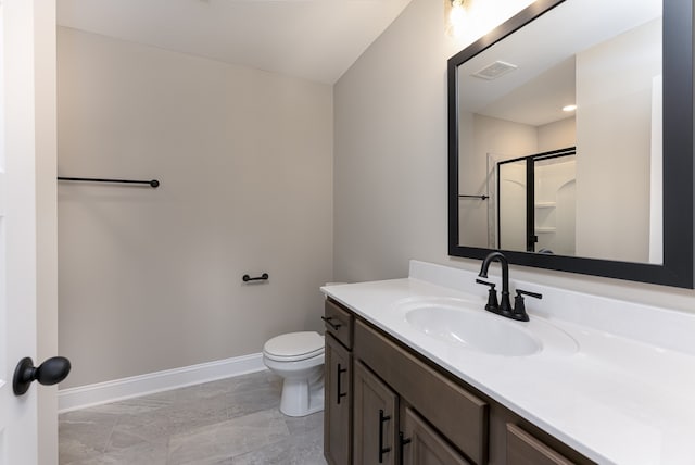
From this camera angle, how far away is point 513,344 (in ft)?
3.16

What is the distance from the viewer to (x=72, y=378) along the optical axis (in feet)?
6.31

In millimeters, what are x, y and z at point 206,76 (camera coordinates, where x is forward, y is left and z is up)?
(2219, 1025, 1136)

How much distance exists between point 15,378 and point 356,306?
2.84ft

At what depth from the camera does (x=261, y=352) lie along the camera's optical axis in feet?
8.05

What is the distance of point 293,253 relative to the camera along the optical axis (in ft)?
8.39

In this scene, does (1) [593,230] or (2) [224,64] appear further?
(2) [224,64]

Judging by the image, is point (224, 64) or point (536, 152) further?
point (224, 64)

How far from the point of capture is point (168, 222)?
214cm

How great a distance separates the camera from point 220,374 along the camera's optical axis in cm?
231

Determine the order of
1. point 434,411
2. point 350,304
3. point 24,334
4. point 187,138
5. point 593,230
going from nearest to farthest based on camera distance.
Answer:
point 24,334 → point 434,411 → point 593,230 → point 350,304 → point 187,138

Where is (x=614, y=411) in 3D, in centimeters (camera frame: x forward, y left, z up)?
(52, -45, -30)

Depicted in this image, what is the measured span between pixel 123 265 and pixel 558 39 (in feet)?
8.44

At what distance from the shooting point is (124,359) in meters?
2.04

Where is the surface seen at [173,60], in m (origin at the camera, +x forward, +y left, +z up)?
(2.12, 1.21, 1.20)

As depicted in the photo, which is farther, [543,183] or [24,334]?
[543,183]

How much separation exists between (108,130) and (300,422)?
2183 millimetres

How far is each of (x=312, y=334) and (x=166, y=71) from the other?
208cm

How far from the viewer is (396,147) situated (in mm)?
1827

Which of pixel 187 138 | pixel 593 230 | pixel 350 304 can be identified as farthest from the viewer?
pixel 187 138

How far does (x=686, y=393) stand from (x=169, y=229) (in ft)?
8.16

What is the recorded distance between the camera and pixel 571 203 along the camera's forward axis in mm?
1002

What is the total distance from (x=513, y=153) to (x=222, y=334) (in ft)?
7.36
